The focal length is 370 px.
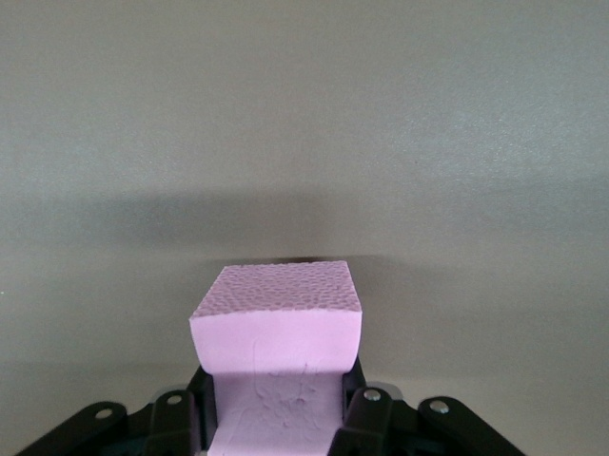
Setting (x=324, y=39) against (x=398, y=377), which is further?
(x=398, y=377)

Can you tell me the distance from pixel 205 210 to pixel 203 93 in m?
0.07

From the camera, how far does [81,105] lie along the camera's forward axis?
0.695 ft

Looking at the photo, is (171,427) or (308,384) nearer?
(171,427)

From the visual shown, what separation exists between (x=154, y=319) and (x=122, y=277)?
0.106 ft

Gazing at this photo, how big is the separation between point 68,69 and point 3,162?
0.07 m

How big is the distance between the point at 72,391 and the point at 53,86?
0.19 metres

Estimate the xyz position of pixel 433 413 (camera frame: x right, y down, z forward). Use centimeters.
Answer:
(3.6, 5.2, 10.4)

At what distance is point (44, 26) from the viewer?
8.17 inches

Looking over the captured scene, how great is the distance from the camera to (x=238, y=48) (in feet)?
0.66

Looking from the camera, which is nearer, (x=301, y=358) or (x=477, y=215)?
(x=301, y=358)

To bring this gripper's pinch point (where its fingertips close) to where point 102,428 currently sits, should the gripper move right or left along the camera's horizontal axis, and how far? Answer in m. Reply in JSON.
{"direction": "left", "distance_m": 0.045}

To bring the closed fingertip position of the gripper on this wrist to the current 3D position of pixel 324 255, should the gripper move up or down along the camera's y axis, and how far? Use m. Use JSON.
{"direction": "up", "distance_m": 0.045}

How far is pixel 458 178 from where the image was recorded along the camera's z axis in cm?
20.0

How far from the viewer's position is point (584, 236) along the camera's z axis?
19.9cm

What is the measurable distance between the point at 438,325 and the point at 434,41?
6.15 inches

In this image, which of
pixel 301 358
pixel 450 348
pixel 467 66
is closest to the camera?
pixel 301 358

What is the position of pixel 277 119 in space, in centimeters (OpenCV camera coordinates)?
(-1.6, -6.1, 20.4)

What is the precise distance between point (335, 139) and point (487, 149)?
0.270ft

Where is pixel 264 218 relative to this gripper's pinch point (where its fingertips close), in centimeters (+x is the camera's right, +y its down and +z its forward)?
(-1.4, -6.6, 4.8)

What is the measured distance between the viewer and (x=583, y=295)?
8.00 inches

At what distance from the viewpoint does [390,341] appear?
0.22 meters

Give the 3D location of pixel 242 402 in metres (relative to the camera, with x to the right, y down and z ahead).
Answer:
(-0.023, 0.061, 0.130)

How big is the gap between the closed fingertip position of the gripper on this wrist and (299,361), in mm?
39

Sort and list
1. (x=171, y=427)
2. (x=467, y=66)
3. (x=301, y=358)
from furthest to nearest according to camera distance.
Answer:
(x=467, y=66)
(x=301, y=358)
(x=171, y=427)

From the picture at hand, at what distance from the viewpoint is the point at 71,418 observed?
4.09 inches

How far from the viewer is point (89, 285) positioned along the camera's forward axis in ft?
0.74
